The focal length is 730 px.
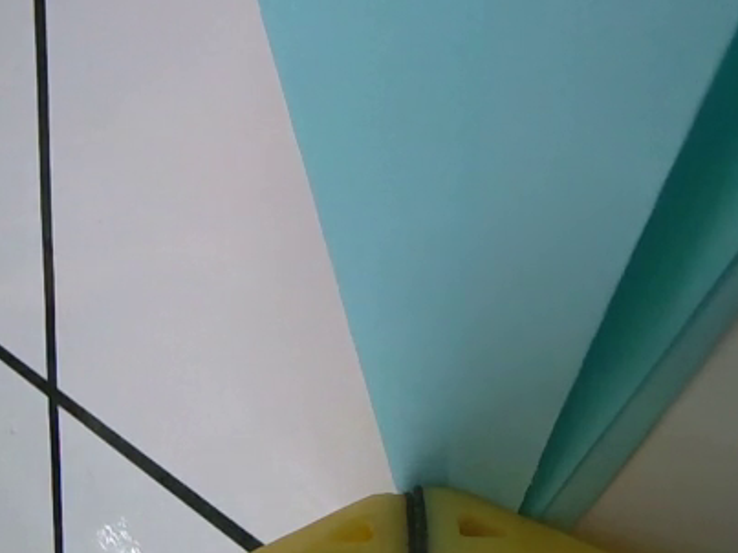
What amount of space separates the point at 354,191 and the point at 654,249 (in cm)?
3.7

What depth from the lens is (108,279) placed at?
131 millimetres

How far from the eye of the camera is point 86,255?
135 millimetres

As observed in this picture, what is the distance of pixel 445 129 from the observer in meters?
0.078

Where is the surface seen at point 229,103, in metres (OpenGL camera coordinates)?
(-0.019, 0.024, -0.102)

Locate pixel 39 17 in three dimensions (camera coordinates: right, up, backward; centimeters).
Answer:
(-5.7, 4.5, -12.8)

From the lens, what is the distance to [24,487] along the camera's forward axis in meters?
0.175

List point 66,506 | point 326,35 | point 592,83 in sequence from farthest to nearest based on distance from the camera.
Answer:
point 66,506
point 326,35
point 592,83

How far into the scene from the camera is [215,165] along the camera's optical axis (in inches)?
4.19

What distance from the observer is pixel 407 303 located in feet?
0.285

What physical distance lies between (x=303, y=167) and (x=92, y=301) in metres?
0.063

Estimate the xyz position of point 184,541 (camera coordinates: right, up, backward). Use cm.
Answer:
(-3.4, -4.8, -13.4)

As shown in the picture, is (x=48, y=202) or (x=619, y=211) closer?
(x=619, y=211)

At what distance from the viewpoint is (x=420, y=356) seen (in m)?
0.088

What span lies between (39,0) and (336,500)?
0.322ft

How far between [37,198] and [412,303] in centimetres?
9.1

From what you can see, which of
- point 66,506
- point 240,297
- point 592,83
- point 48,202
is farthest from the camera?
point 66,506

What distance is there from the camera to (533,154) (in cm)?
7.1

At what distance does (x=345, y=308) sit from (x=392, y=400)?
0.044ft

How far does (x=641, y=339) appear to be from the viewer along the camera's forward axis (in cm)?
6.9

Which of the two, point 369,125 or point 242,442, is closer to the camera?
point 369,125

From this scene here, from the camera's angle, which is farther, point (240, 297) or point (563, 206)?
point (240, 297)

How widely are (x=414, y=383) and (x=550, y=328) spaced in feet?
0.069
